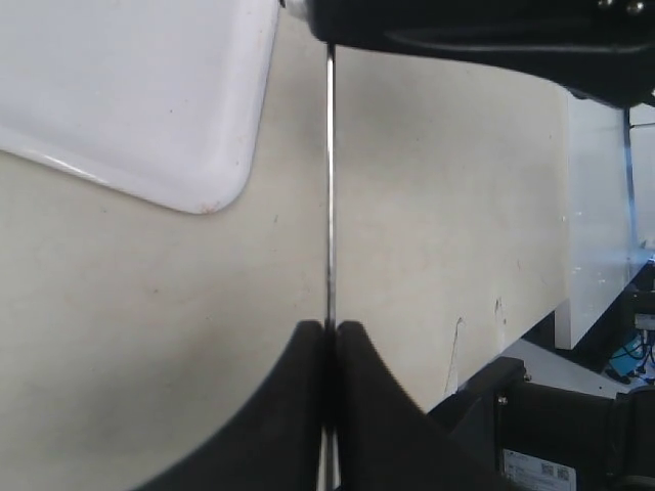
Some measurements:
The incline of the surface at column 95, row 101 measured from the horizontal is 1 deg.
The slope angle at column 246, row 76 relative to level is 21 deg.
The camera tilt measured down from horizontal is 37 deg.
